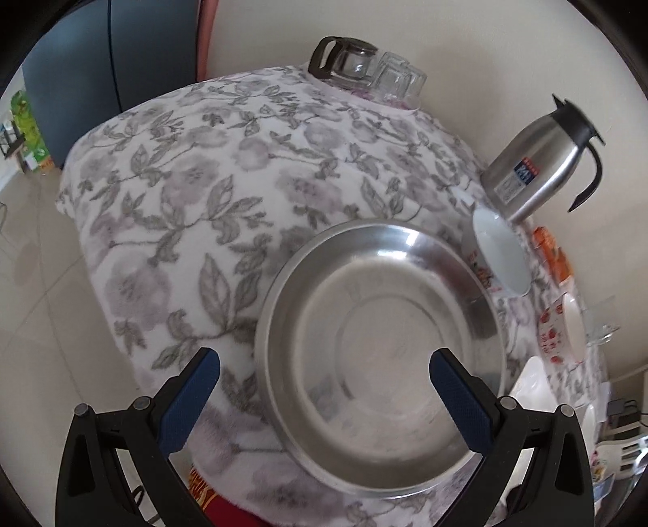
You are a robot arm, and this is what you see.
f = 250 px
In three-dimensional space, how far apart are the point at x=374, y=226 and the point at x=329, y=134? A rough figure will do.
about 19 cm
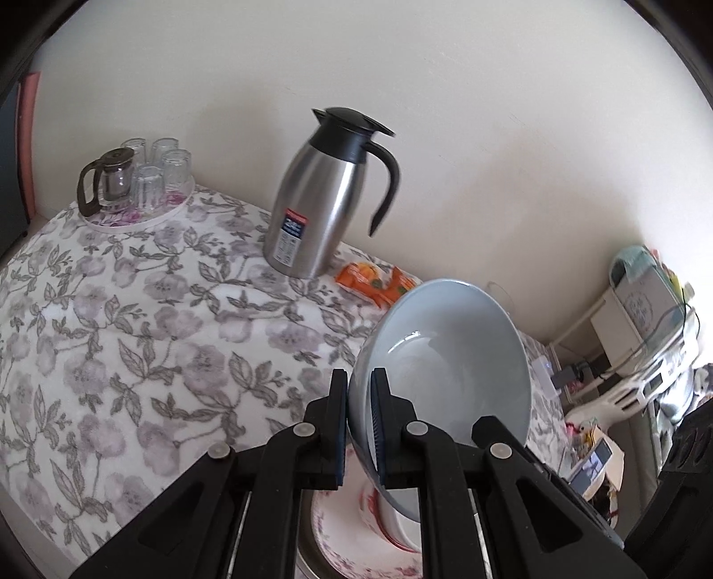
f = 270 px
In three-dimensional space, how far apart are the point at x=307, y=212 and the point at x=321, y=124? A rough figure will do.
about 13 cm
